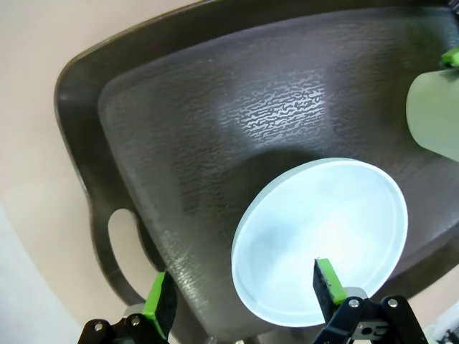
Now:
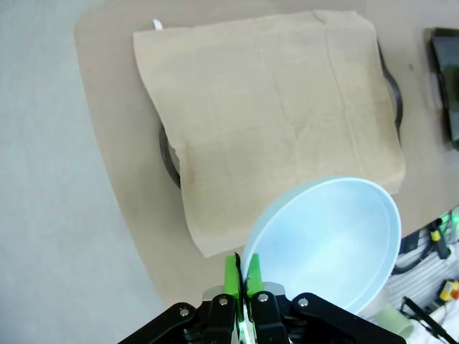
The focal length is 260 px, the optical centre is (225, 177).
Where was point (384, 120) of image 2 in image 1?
out of view
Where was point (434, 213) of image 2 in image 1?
out of view
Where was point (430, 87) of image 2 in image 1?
out of view
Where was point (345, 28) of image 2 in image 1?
out of view
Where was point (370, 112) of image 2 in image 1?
out of view
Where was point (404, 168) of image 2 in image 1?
out of view
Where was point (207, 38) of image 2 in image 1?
out of view
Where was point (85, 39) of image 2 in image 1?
out of view
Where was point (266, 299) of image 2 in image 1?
on the gripper
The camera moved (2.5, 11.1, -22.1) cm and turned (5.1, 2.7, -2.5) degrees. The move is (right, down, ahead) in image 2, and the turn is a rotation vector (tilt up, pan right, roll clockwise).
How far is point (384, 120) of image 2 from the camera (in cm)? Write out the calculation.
Same point in image 1: out of view, so can't triangulate
Depth by eye ≈ 46.2 cm
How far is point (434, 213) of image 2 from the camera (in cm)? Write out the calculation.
Same point in image 1: out of view, so can't triangulate
Depth by eye ≈ 56.1 cm
